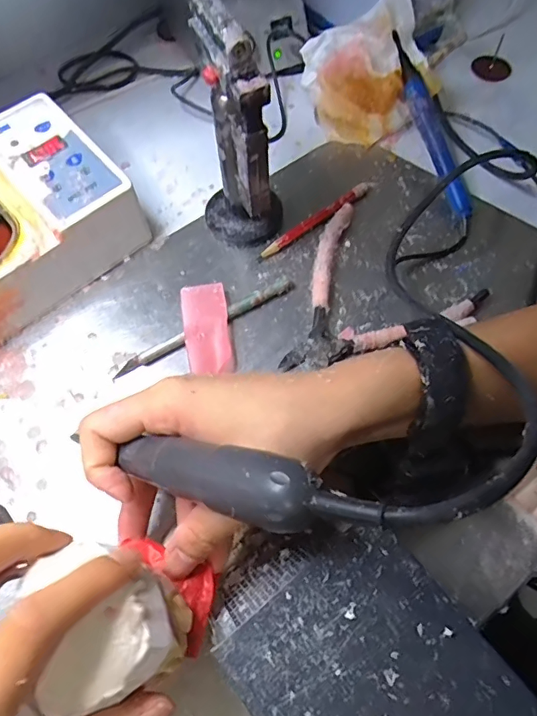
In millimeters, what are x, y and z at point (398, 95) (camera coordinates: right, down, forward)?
(109, -220, 414)

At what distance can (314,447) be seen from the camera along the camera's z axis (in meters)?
0.218

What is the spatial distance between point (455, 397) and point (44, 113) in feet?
1.103

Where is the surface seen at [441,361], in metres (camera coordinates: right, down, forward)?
(0.080, 0.002, 0.228)

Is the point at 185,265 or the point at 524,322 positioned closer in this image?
the point at 524,322

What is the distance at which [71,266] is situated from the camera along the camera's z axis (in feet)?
1.127

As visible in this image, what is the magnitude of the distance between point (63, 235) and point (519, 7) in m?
0.519

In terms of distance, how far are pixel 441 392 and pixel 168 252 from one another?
238 millimetres

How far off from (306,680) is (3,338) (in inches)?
11.25

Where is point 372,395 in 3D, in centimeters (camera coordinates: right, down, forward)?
(4.7, 1.7, 22.3)

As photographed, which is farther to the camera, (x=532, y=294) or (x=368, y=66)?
(x=368, y=66)

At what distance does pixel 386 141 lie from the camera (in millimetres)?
433

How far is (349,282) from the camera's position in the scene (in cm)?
36.1

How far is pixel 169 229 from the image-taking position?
388 mm

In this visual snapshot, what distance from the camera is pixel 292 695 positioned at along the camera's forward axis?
6.95 inches

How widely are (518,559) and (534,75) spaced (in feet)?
1.494

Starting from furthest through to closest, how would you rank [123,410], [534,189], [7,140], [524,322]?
[534,189], [7,140], [524,322], [123,410]

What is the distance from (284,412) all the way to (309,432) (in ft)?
0.046

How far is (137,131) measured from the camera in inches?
17.53

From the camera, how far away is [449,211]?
388mm

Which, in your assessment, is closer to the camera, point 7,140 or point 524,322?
point 524,322

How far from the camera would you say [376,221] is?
0.388 m

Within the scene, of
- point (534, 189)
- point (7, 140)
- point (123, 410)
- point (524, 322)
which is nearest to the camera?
point (123, 410)
